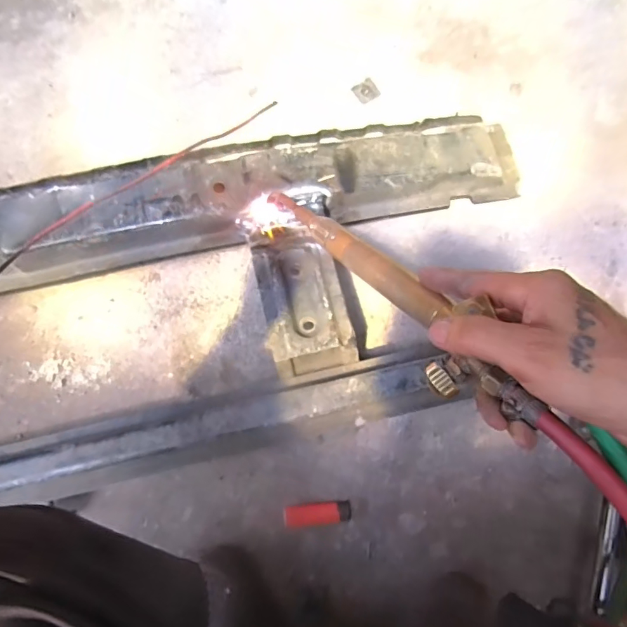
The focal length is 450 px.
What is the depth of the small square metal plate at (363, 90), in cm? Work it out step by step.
Opposite edges: (356, 97), (375, 84)
True size: about 3.5 cm
Size in the image = sqrt((375 - 356)^2 + (97 - 84)^2) = 23 px
Distance = focal length * true size / size in the image = 450 * 3.5 / 23 = 68.5 cm
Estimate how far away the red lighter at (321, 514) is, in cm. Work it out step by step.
Opposite edges: (284, 517), (351, 510)
True size: about 8.3 cm
Size in the image = sqrt((351 - 284)^2 + (517 - 510)^2) = 67 px
Distance = focal length * true size / size in the image = 450 * 8.3 / 67 = 55.7 cm
